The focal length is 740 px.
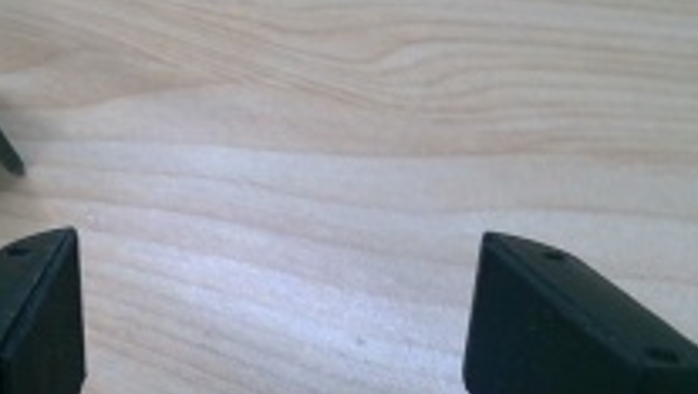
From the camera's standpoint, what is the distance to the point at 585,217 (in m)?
0.170

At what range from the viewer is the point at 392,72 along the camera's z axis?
20.0 centimetres

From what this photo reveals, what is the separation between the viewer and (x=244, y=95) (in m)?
0.200

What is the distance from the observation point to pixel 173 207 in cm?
18.0

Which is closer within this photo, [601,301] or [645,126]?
[601,301]

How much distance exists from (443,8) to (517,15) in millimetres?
19

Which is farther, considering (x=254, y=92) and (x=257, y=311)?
(x=254, y=92)

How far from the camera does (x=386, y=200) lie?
177 mm

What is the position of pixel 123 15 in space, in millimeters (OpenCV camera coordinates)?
(-71, -57, 225)

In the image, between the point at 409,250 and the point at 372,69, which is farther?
the point at 372,69

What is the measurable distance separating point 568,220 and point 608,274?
0.015m

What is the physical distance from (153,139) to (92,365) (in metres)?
0.066

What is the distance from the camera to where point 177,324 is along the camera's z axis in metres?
0.161

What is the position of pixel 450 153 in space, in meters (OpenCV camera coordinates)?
(0.023, -0.010, 0.183)

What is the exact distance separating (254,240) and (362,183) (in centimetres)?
2.9

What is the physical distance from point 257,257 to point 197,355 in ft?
0.090

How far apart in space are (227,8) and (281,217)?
0.258ft

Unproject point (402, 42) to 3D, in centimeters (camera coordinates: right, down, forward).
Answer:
(1.3, -4.1, 20.6)

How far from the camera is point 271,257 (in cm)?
17.0

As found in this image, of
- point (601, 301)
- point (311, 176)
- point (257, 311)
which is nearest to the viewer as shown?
point (601, 301)

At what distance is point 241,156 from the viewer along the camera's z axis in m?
0.188

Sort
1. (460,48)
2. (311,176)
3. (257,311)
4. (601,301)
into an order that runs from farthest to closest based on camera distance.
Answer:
(460,48) → (311,176) → (257,311) → (601,301)

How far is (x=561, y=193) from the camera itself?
0.174 meters
